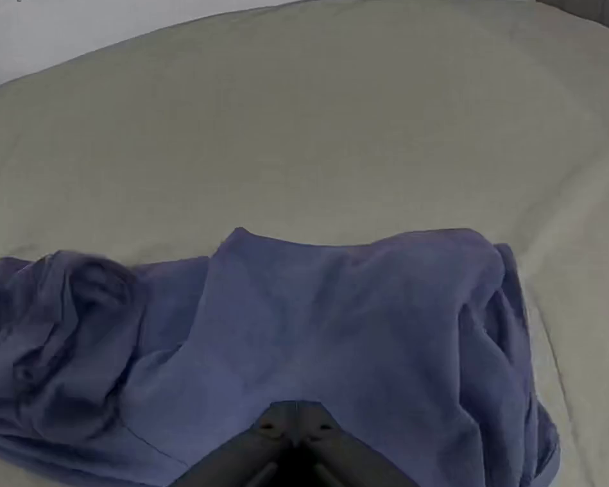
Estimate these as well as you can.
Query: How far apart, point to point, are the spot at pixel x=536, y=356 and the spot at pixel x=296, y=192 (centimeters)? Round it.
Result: roughly 21 cm
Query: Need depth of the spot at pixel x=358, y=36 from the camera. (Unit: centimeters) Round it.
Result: Somewhere near 55 cm.
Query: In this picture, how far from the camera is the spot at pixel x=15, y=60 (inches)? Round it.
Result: Depth: 35 in.
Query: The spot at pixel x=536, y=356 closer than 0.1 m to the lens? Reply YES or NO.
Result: NO
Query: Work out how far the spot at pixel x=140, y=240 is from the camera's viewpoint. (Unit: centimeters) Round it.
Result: 28 cm from the camera.
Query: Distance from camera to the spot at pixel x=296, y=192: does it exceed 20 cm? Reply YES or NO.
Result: YES
